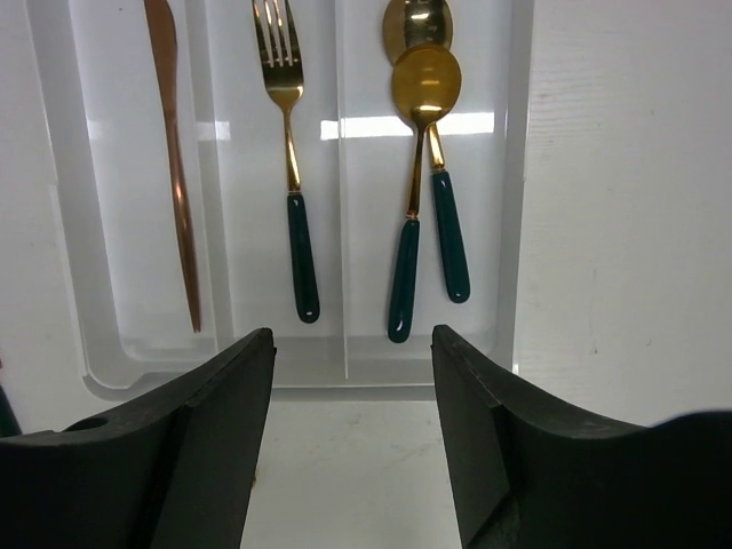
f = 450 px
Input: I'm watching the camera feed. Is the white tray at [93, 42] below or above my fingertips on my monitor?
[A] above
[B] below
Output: [A]
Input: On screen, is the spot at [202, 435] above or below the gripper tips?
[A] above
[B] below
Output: [B]
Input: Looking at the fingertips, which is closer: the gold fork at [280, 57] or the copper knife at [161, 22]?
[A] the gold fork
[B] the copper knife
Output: [A]
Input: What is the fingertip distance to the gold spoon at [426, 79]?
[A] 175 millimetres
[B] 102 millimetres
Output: [A]
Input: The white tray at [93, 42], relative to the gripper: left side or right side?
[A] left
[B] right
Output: [A]
